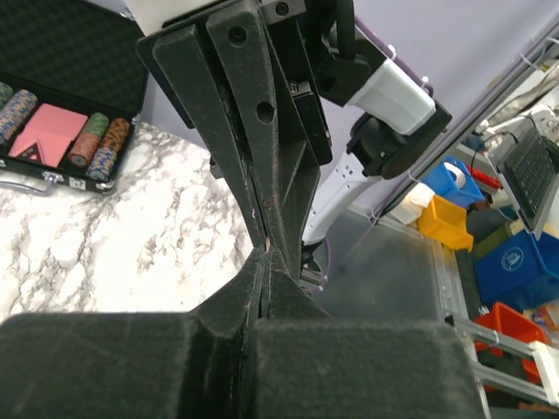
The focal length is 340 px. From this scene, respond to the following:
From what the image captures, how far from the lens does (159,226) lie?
708 millimetres

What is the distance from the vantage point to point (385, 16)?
647 millimetres

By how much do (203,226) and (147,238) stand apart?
121 millimetres

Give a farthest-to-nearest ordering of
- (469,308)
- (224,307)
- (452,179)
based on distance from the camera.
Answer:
(469,308) → (452,179) → (224,307)

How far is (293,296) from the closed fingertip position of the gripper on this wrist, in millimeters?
59

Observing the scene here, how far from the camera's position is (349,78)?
0.27m

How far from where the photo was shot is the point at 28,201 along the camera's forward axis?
0.63 m

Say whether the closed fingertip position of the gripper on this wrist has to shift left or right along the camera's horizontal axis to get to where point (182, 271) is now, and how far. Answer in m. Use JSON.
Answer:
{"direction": "left", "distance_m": 0.189}

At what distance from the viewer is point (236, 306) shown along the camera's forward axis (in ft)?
0.28

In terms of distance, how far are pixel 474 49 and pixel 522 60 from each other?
0.287 feet

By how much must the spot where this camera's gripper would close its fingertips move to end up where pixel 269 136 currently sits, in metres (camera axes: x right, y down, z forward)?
(0.001, -0.054, 0.007)

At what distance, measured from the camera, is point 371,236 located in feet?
3.14

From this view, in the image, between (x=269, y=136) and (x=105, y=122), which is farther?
(x=105, y=122)

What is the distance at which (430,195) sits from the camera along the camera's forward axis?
1.04 m

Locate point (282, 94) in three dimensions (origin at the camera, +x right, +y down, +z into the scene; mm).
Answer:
(0, -60, 172)

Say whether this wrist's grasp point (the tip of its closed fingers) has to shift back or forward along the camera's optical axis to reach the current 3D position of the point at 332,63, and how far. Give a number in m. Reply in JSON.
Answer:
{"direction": "forward", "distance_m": 0.106}

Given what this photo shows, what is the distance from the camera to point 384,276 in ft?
2.90

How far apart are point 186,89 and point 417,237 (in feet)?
3.30

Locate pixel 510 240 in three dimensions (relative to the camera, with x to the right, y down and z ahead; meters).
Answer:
(1.495, 0.175, 2.214)

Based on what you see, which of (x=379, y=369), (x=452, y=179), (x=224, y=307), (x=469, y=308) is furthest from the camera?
(x=469, y=308)

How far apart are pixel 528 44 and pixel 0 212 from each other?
100.7 centimetres

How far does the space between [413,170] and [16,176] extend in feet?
2.85

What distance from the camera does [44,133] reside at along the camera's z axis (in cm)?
69.6

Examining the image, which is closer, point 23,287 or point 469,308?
point 23,287

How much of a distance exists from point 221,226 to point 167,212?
12.1 cm

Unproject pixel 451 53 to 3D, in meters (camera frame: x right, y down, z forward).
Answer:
(0.337, -0.319, 0.675)

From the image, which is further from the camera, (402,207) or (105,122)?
(402,207)
